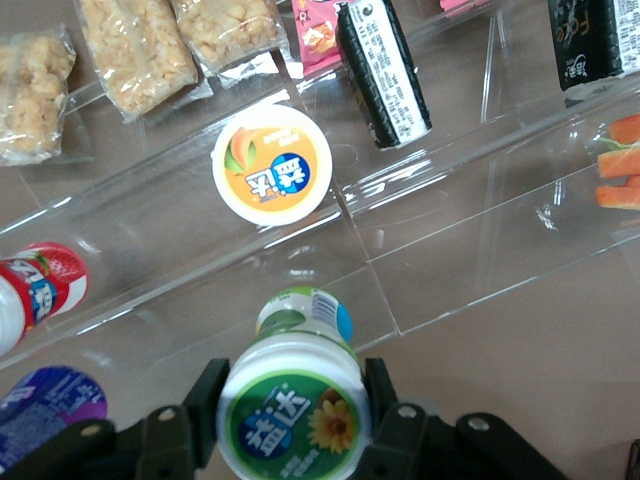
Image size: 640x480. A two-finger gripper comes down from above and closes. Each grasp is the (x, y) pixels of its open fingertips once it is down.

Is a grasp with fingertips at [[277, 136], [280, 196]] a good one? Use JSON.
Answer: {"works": false, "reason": "too_narrow"}

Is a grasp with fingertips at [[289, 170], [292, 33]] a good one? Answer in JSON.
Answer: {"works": false, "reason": "finger_hits_object"}

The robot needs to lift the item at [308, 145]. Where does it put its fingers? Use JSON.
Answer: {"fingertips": [[278, 92], [280, 237]]}

